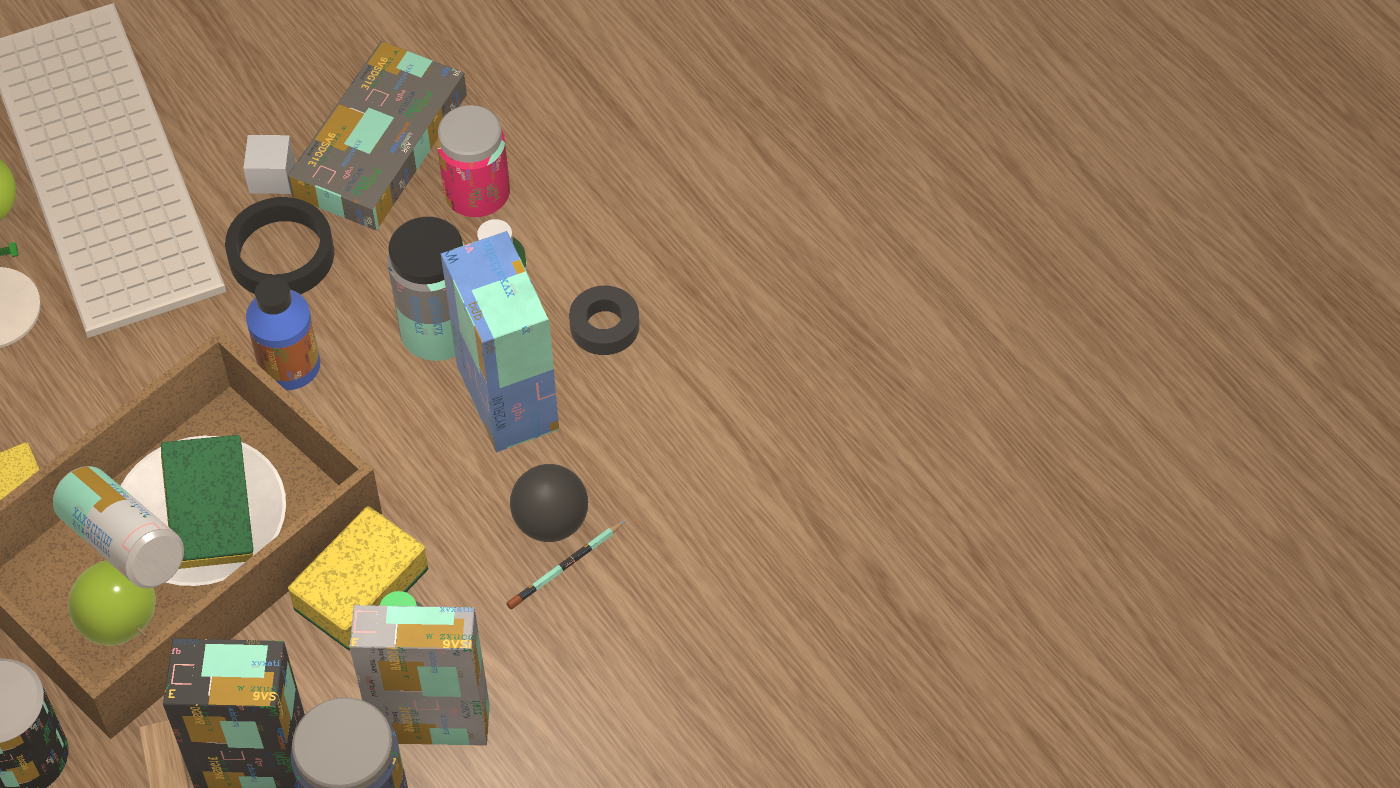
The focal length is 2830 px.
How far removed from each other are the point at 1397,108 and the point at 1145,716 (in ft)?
2.280

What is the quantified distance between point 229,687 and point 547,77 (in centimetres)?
77.1

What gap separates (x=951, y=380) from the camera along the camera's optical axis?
251.4cm

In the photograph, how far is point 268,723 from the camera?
2.194 metres

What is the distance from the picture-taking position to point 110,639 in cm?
233.5

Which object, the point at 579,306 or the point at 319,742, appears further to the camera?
the point at 579,306

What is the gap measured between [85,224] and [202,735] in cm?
58.9

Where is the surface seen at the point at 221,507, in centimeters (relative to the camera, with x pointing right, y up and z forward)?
(-39.9, -9.5, 236.3)

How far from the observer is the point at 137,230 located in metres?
2.585

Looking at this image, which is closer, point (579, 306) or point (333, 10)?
point (579, 306)

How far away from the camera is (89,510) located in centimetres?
233.5

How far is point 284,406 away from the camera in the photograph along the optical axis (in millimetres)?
2426

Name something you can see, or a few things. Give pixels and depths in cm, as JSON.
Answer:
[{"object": "box", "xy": [423, 671], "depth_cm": 221.4}, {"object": "ball", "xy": [549, 503], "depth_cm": 237.7}]

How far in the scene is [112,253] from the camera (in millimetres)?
2575

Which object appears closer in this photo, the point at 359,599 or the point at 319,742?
the point at 319,742

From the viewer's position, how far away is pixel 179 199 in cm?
260.4

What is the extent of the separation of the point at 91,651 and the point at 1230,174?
3.665ft

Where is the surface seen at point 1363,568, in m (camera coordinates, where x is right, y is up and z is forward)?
(0.564, -0.148, 2.411)
